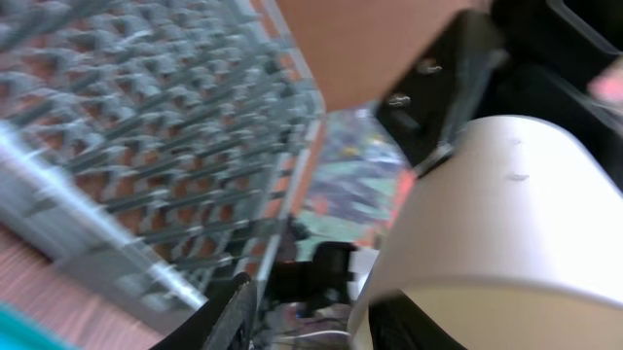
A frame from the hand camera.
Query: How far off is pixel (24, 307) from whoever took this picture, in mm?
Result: It's about 257 mm away.
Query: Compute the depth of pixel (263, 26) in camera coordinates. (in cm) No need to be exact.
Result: Depth: 59 cm.
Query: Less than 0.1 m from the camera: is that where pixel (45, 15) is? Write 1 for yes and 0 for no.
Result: 0
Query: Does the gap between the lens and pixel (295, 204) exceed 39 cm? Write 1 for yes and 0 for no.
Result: 1
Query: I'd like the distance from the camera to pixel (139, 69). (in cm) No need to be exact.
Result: Estimated at 39 cm.
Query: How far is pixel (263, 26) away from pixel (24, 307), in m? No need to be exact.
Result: Roughly 0.53 m in a straight line.
